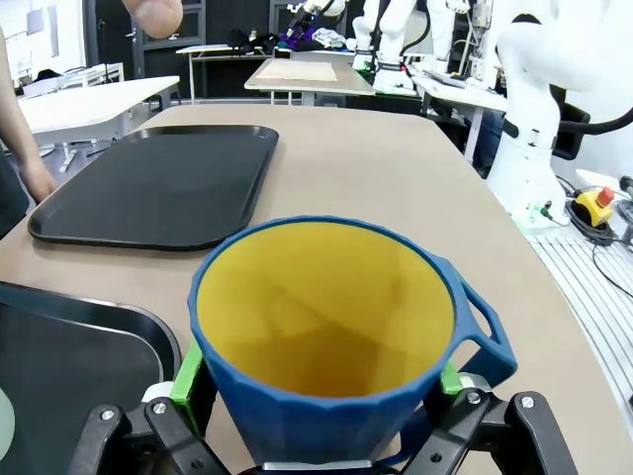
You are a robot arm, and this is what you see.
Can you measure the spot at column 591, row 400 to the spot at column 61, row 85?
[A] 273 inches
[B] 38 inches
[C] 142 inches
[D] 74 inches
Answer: C
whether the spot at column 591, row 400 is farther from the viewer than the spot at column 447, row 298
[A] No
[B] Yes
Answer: B
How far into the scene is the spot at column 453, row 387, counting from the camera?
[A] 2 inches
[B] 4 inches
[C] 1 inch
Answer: B
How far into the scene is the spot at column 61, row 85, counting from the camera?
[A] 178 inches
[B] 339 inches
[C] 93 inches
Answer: C
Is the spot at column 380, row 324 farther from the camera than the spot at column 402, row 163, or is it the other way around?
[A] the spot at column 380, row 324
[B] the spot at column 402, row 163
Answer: B
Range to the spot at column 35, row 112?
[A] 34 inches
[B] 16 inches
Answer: A
